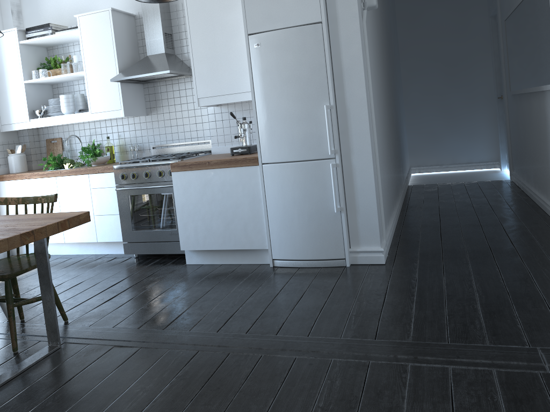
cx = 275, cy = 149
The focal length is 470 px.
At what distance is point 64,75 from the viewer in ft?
15.5

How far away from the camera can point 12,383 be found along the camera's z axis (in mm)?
2305

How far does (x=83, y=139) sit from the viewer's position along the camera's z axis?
17.0ft

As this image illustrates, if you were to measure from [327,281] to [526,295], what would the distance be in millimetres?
1208

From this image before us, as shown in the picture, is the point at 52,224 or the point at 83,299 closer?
the point at 52,224

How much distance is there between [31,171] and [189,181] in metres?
2.12

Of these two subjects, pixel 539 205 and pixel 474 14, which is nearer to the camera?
pixel 539 205

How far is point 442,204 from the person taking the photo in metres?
5.35

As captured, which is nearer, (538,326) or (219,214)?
(538,326)

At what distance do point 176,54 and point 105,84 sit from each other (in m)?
0.75

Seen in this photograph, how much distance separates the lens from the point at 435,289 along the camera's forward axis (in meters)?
2.90

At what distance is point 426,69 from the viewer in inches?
308

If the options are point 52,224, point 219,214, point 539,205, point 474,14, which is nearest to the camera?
point 52,224

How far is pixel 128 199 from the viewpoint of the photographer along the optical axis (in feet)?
14.1

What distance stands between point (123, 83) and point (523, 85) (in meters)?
4.13

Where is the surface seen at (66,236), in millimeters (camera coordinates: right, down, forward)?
(-2095, 871, 4748)

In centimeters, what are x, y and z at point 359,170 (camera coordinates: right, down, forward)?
(62, 15, 349)

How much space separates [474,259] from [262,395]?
205cm

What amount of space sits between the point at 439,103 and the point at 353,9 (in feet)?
16.1

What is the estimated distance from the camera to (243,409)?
1889mm

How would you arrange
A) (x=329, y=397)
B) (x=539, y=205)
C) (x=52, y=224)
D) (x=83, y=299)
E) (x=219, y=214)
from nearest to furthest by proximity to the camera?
(x=329, y=397), (x=52, y=224), (x=83, y=299), (x=219, y=214), (x=539, y=205)

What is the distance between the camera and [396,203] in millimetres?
5066

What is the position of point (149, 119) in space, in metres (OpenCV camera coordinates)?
(-1.30, -0.31, 4.91)
